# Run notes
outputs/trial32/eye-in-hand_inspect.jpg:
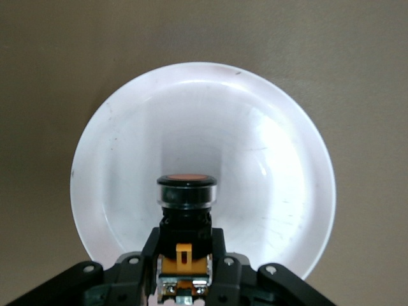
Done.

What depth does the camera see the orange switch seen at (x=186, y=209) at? Roughly 5 inches.
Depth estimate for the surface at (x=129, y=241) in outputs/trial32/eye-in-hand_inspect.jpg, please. Roughly 8 inches.
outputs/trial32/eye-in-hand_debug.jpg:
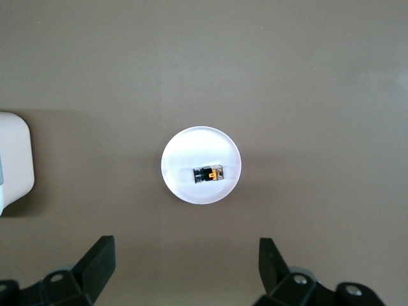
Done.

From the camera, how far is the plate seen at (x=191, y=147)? Roughly 23 inches.
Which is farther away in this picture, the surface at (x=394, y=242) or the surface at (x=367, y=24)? The surface at (x=394, y=242).
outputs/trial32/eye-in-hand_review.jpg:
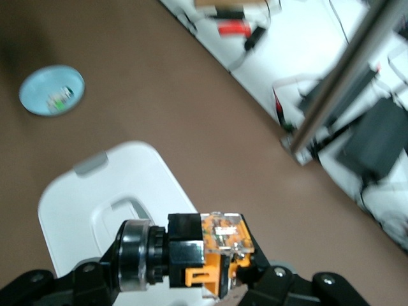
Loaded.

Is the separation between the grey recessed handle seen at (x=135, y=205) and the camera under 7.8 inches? No.
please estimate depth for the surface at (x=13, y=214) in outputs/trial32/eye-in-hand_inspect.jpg Roughly 8 inches.
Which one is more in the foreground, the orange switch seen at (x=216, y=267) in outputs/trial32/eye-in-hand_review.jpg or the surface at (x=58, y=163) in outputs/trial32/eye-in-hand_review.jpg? The orange switch seen at (x=216, y=267) in outputs/trial32/eye-in-hand_review.jpg.
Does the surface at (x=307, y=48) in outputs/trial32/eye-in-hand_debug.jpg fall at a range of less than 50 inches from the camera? Yes.
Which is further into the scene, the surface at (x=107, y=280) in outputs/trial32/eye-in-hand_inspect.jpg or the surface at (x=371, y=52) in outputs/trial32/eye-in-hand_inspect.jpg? The surface at (x=371, y=52) in outputs/trial32/eye-in-hand_inspect.jpg.
